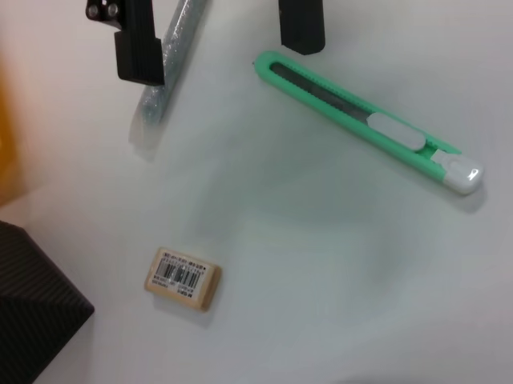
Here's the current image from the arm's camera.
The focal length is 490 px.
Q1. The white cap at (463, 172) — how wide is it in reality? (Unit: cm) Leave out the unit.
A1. 1.5

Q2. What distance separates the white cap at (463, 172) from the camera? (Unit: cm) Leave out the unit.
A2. 21.8

